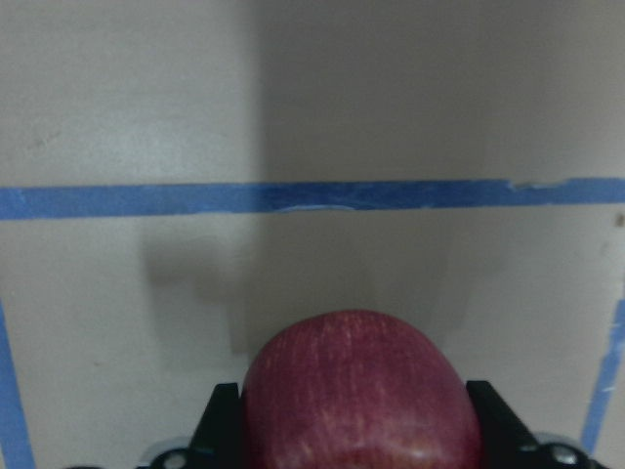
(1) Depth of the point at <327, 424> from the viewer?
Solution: It's 12 centimetres away.
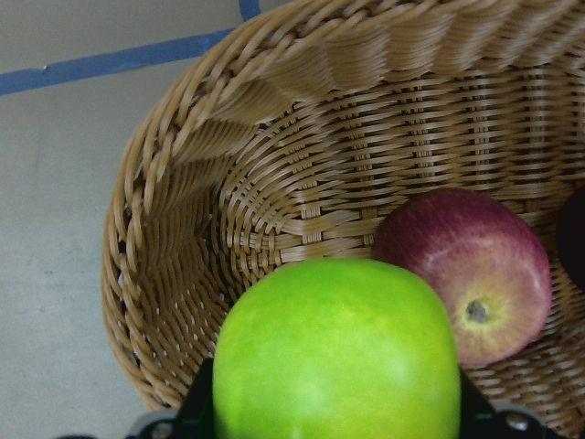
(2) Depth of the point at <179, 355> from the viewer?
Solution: It's 20 centimetres away.
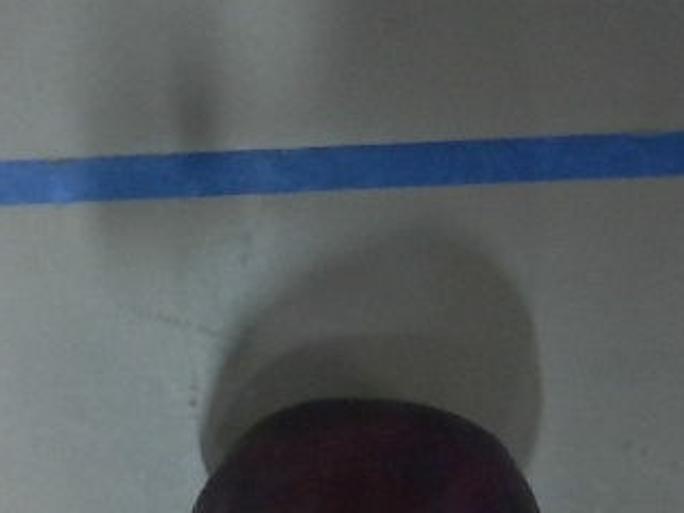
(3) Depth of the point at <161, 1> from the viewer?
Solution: It's 20 centimetres away.
